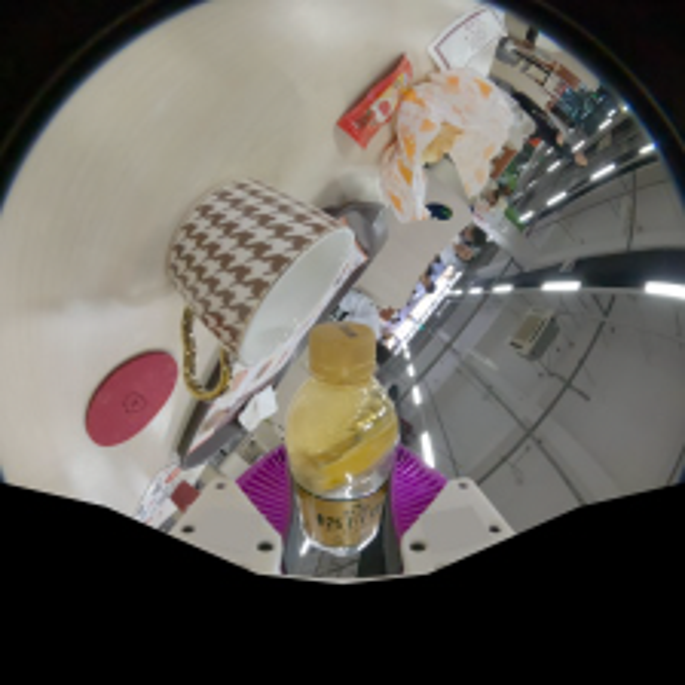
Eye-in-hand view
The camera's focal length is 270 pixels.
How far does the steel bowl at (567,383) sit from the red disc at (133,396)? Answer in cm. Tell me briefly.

432.4 cm or so.

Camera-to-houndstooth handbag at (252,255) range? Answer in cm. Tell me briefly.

It's 8.6 cm away.

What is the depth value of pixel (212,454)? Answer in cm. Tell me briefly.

Close to 35.4 cm.

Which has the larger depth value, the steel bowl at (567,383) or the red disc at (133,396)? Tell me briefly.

The steel bowl lies farther out.

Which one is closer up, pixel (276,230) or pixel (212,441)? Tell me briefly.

Pretty sure it's pixel (276,230).

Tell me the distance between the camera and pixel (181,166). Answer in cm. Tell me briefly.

Approximately 6.7 cm.

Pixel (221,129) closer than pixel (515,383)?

yes

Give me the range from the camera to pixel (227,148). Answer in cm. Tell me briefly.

The camera is 7.9 cm from pixel (227,148).

